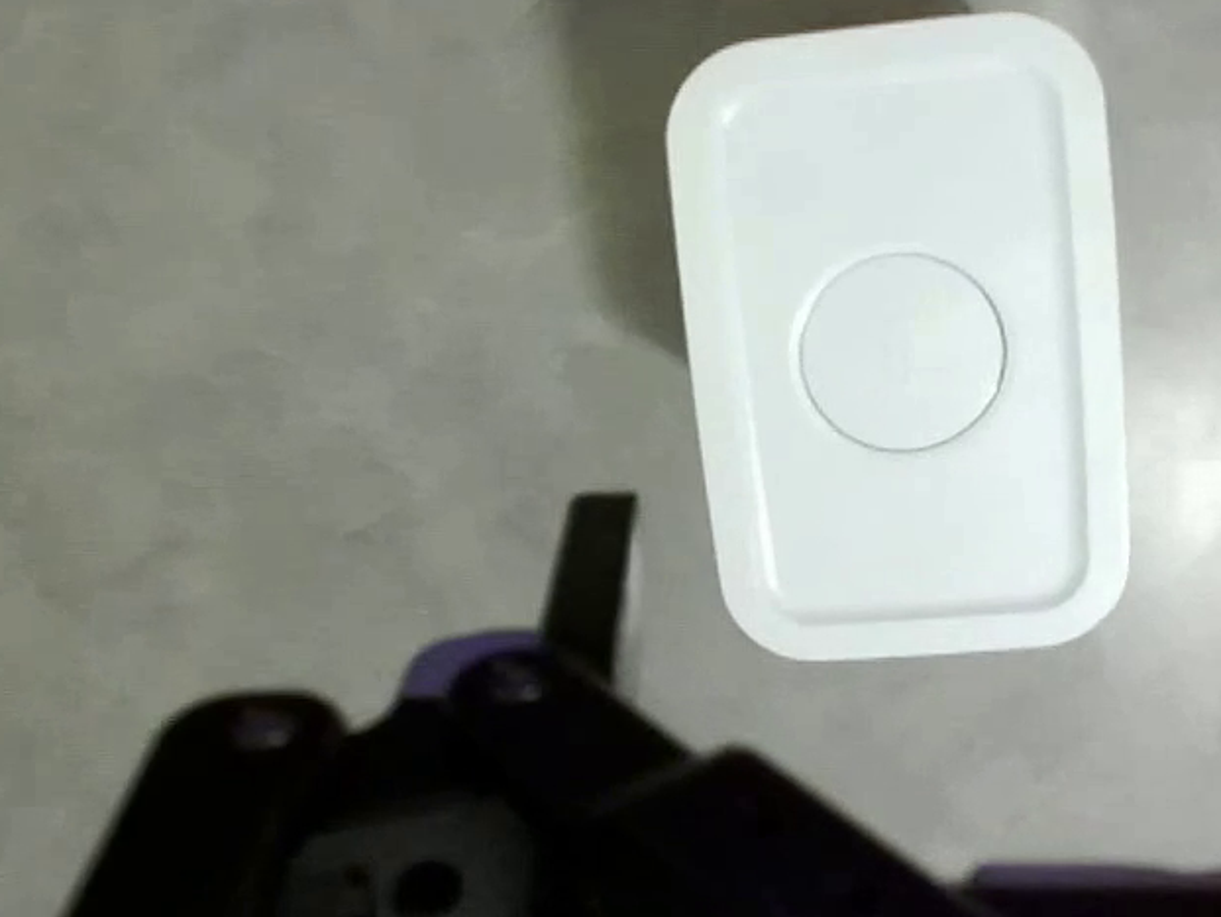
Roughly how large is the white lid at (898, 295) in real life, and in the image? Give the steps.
Real span ≈ 16.0 cm
Edge pixels: (878, 26), (926, 653)
Span in pixels = √((926 − 878)² + (653 − 26)²) = 629 px
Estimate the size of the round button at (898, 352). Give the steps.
Real span ≈ 5.0 cm
Edge pixels: (799, 352), (1004, 352)
Span in pixels = 1004 − 799 = 205 px
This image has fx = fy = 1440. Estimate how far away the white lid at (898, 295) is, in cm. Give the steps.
Depth = focal length × real span / span in pixels = 1440 × 16.0 / 629 = 36.6 cm
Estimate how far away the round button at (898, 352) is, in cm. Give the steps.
Depth = focal length × real span / span in pixels = 1440 × 5.0 / 205 = 35.1 cm
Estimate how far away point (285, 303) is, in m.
0.55
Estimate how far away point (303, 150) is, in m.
0.53
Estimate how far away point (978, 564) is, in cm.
37.0
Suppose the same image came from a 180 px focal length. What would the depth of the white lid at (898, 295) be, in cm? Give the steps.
Depth = focal length × real span / span in pixels = 180 × 16.0 / 629 = 4.6 cm
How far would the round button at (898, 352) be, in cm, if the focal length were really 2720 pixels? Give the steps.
Depth = focal length × real span / span in pixels = 2720 × 5.0 / 205 = 66.3 cm
